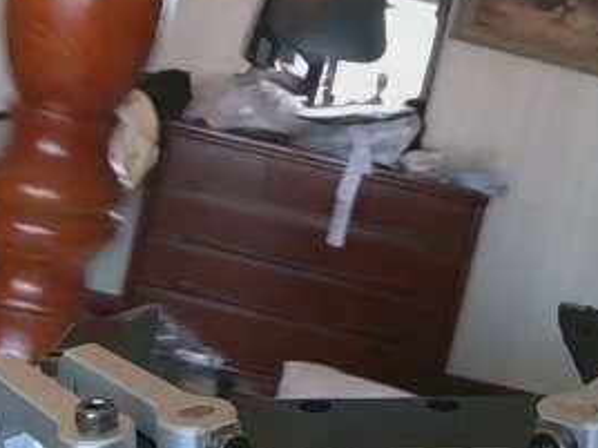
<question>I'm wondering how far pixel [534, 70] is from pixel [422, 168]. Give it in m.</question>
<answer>Straight line: 0.73 m.</answer>
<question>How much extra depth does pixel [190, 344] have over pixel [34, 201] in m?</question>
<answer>Around 2.70 m deeper.</answer>
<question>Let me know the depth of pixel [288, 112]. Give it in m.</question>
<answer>About 3.09 m from the camera.</answer>
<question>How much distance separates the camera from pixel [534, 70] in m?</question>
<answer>Estimated at 3.43 m.</answer>
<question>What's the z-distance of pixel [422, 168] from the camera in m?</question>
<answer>Maybe 3.09 m.</answer>
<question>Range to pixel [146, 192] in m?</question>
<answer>Pixel [146, 192] sits about 3.08 m away.</answer>
